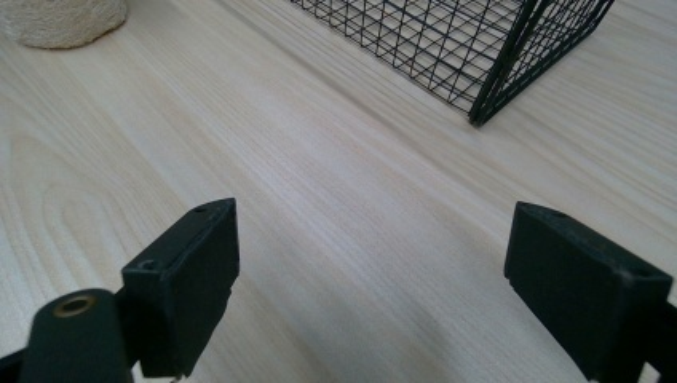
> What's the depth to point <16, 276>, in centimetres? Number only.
12.7
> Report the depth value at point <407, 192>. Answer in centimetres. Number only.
15.7
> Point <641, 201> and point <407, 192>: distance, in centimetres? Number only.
11.0
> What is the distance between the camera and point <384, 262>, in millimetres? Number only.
138
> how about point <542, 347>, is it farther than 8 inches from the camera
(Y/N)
N.
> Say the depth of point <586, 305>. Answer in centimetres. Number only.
6.9
